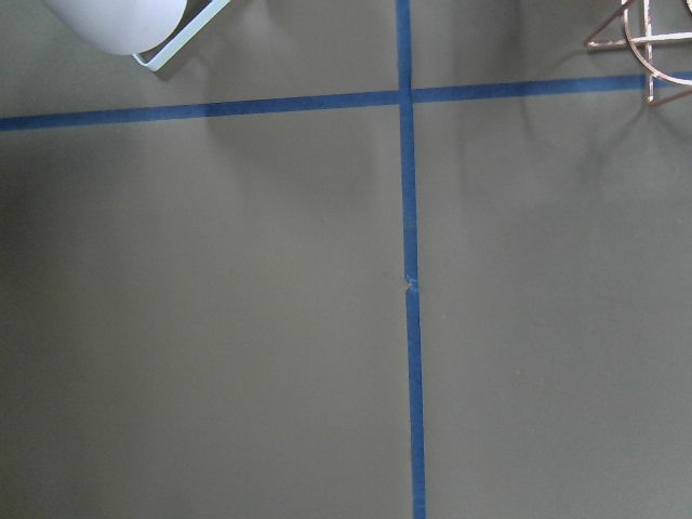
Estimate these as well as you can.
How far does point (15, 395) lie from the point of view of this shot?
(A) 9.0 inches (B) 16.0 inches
B

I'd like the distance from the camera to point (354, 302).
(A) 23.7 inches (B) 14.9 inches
B

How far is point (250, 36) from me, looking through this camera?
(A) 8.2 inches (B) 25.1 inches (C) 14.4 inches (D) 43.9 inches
C

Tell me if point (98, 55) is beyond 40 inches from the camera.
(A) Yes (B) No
B

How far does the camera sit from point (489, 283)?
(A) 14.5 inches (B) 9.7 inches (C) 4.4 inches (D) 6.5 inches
A

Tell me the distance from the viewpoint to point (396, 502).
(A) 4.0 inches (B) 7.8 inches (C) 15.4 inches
C

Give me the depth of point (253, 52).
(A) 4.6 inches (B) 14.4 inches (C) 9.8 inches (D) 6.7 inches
B

